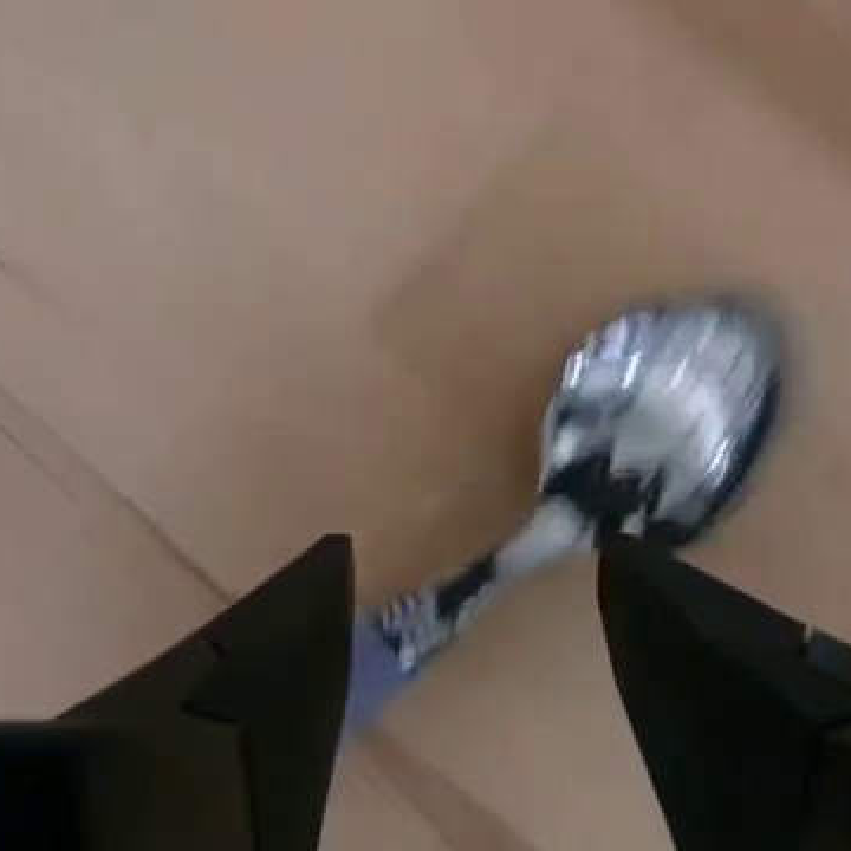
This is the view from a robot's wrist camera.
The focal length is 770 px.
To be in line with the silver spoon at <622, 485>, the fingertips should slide 2.3 cm right.
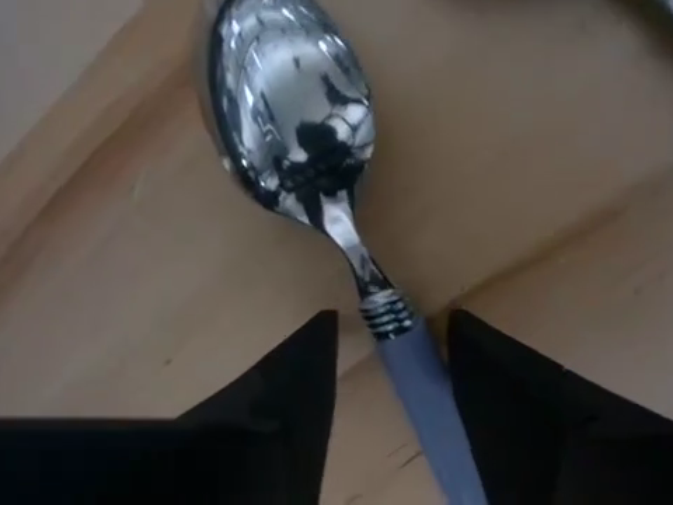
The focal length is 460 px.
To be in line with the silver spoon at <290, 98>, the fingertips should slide 2.2 cm left.
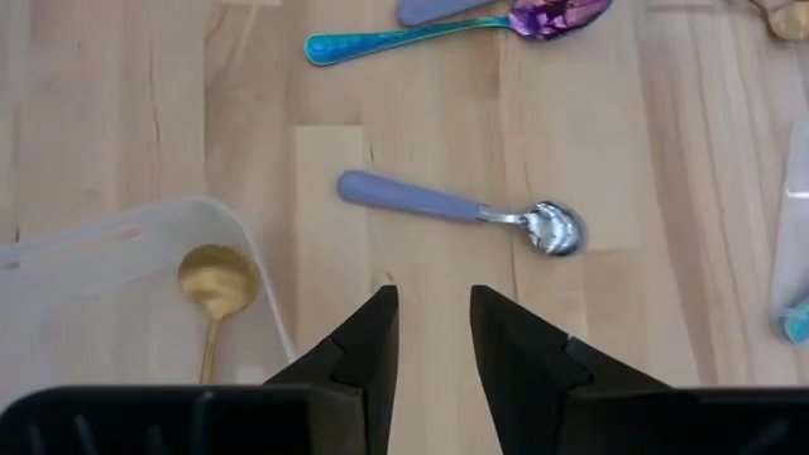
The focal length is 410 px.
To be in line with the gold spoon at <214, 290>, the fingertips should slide 10.6 cm left.
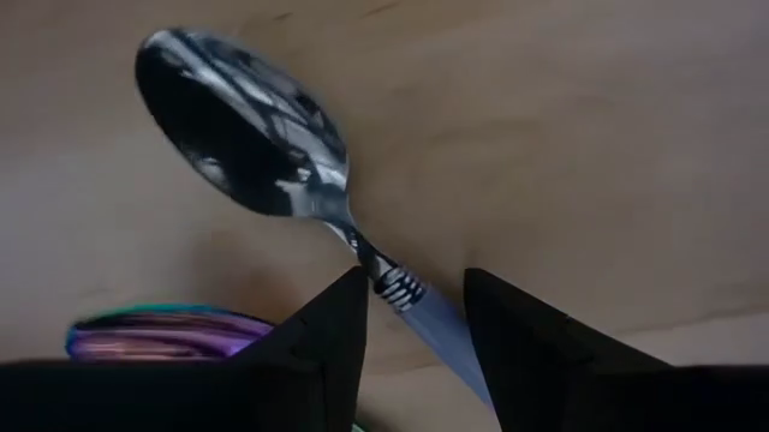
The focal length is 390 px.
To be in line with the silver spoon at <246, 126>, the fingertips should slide 4.1 cm left.
